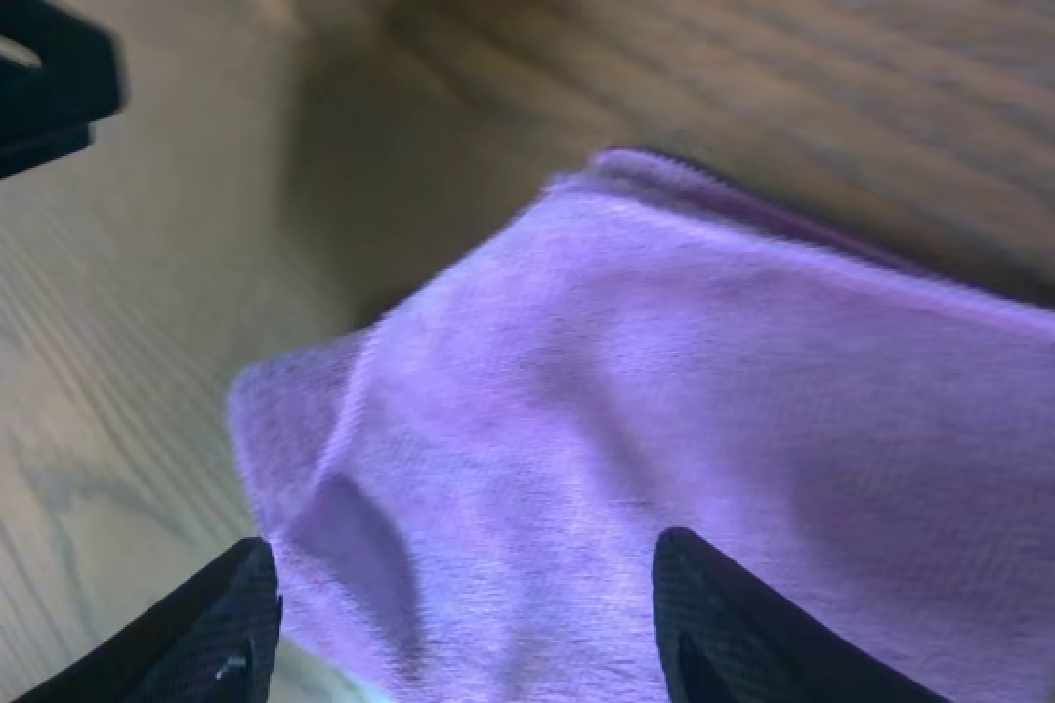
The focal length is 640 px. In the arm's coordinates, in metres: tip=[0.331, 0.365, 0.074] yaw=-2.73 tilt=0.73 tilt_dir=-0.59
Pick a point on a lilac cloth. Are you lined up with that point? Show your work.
Lilac cloth: pixel (676, 364)
Spot straight below the gripper: (588, 528)
Offset right in the image ≈ 0.024 m
Offset up in the image ≈ 0.043 m
Image right, in the arm's axes = (cos(yaw), sin(yaw)) = (cos(-2.73), sin(-2.73)) = (-0.916, -0.400)
Image up, in the arm's axes = (-sin(yaw), cos(yaw)) = (0.400, -0.916)
Move = offset right * image right + offset up * image up = 0.024 * (-0.916, -0.400) + 0.043 * (0.400, -0.916) = (-0.005, -0.049) m
Target = tip + move = (0.331, 0.365) + (-0.005, -0.049) = (0.326, 0.316) m
Length of the move = sqrt((-0.005)^2 + (-0.049)^2) = 0.049 m
Lined up (within 0.02 m)? 0.049 >= 0.02, so no
